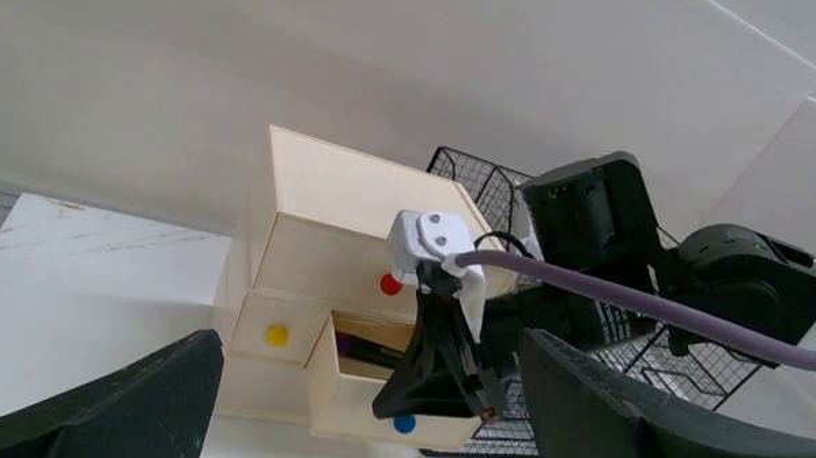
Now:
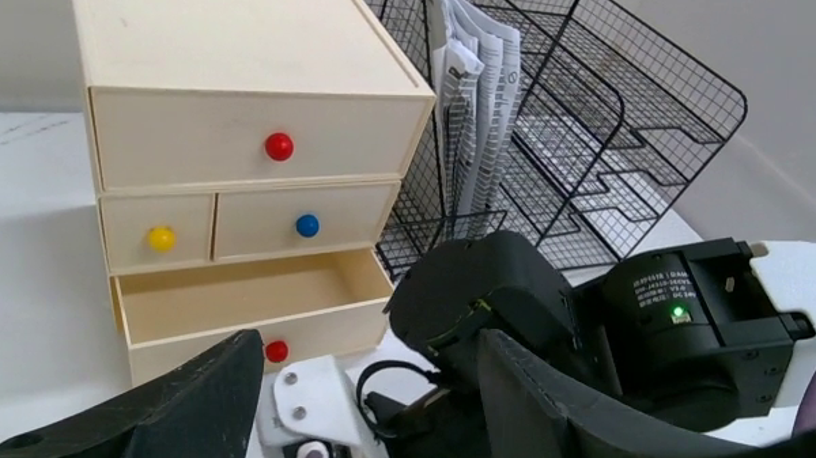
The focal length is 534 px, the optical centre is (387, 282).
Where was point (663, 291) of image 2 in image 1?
moved
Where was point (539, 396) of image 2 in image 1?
on the gripper
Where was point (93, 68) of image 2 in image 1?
[282, 201]
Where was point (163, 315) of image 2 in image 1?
[247, 407]
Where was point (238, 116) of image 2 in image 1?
[369, 255]
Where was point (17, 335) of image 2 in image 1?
hidden
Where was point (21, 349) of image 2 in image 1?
hidden
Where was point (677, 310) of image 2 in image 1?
moved
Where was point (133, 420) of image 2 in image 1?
on the gripper
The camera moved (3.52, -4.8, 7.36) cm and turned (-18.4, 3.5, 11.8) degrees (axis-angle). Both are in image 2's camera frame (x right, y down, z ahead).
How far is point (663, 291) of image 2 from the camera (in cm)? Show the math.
Match in image 1: it moved, so can't triangulate
Depth by eye ≈ 23.2 cm
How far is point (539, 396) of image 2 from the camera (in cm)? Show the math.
Match in image 1: it moves with the camera, so can't triangulate
Depth by eye ≈ 9.2 cm
